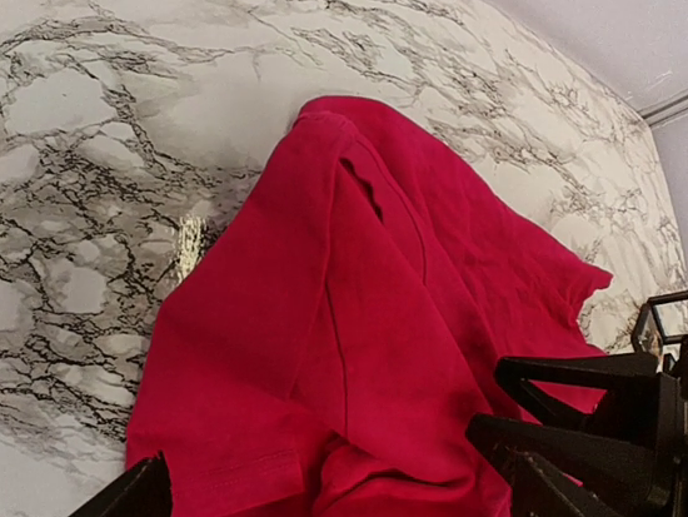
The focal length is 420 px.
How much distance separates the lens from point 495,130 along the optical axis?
13.22 inches

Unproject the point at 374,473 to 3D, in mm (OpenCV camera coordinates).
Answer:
(15, 100, 179)

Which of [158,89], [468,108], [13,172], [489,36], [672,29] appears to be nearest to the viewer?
[13,172]

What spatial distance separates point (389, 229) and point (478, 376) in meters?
0.089

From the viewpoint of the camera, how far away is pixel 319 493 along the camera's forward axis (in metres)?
0.177

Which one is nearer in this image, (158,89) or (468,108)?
(158,89)

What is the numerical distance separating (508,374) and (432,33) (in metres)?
0.289

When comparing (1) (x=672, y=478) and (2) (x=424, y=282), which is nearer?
(1) (x=672, y=478)

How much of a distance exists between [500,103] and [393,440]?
312 millimetres

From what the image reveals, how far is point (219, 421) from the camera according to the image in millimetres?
166

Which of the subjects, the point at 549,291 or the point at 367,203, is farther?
the point at 549,291

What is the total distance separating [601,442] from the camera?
129 millimetres

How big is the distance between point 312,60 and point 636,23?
51.3 cm

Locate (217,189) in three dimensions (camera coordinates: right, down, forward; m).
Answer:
(-0.064, -0.035, 0.204)

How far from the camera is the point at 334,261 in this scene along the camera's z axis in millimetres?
164

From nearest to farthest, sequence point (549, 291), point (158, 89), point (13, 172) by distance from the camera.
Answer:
point (13, 172), point (158, 89), point (549, 291)

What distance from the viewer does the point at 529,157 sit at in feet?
1.160

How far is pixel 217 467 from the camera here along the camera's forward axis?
0.163 m

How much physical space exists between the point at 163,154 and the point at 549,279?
0.916 ft

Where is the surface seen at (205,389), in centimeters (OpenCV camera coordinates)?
(-5.7, 5.4, 16.2)

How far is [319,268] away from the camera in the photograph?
6.26 inches

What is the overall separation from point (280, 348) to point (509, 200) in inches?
9.47

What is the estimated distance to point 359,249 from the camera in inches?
6.58
